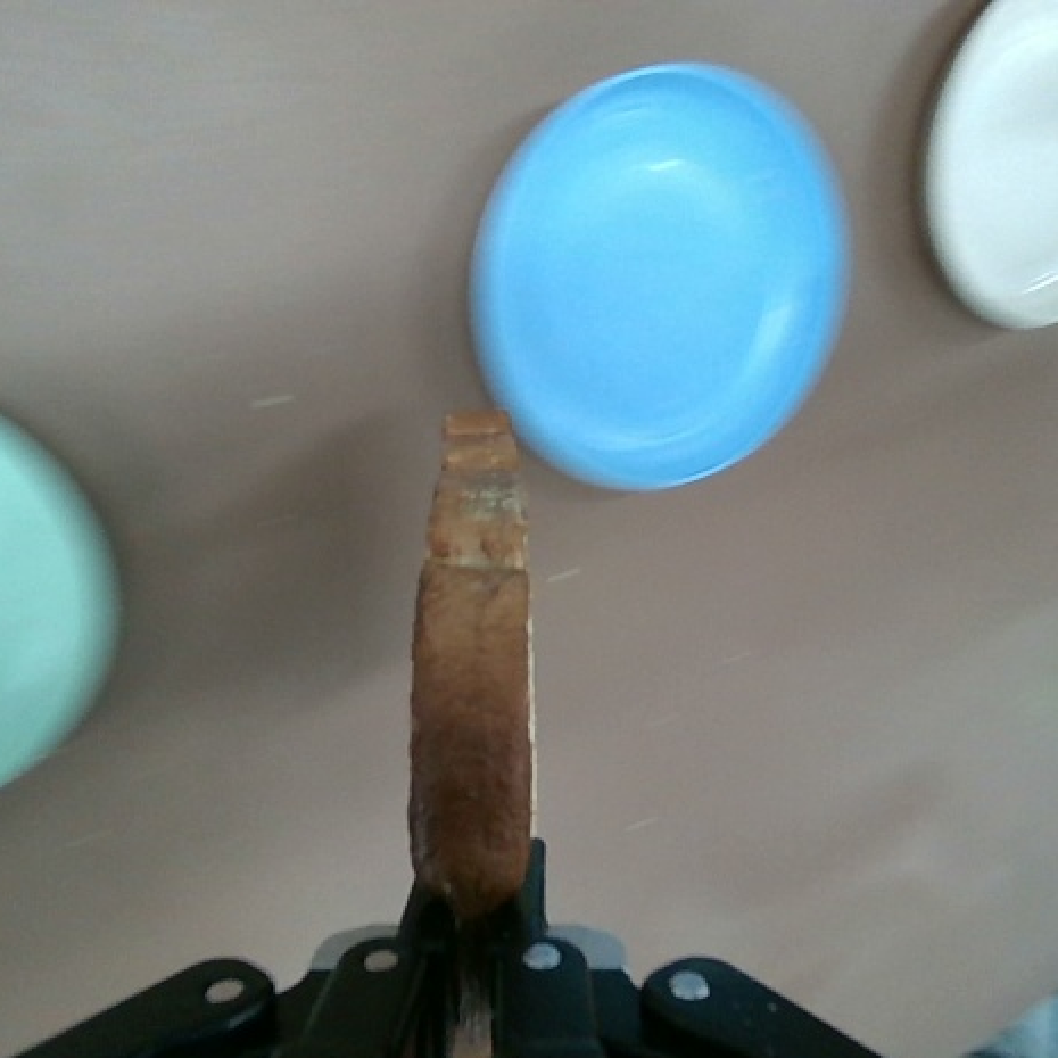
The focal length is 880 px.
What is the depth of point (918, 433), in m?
0.550
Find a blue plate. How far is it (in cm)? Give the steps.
Pixel: (658, 285)
Opposite edges: (659, 67), (659, 488)
Apparent size = 488 − 67 = 421 px
Physical size ≈ 19.6 cm
Distance = focal length × physical size ÷ apparent size = 880 × 19.6 ÷ 421 = 41.0 cm
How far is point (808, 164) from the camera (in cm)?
42.9
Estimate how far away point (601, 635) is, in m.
0.509
